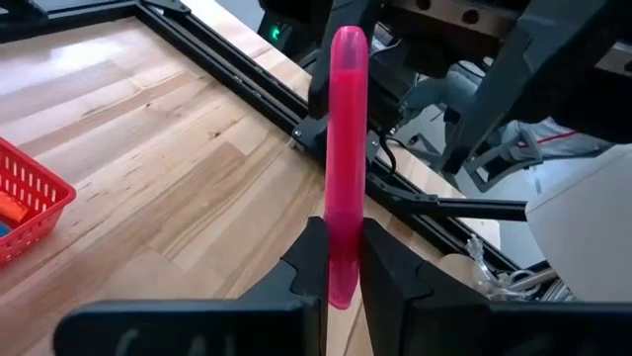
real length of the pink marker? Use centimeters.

8.6 cm

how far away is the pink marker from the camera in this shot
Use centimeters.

9.2 cm

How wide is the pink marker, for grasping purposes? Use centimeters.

1.1 cm

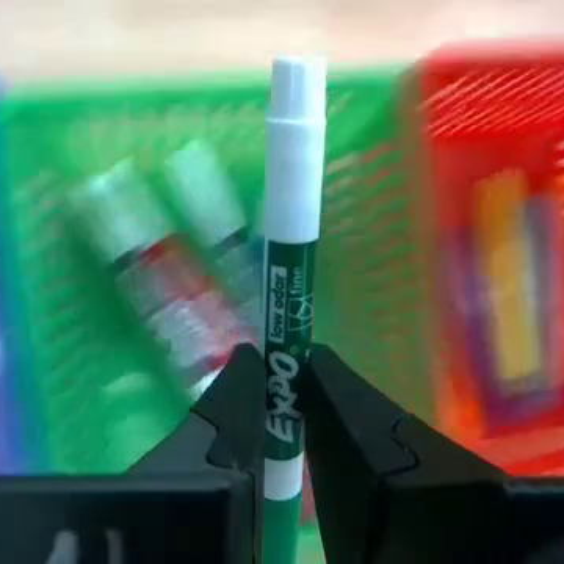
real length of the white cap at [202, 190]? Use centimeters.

3.1 cm

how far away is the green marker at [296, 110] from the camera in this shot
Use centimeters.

7.9 cm

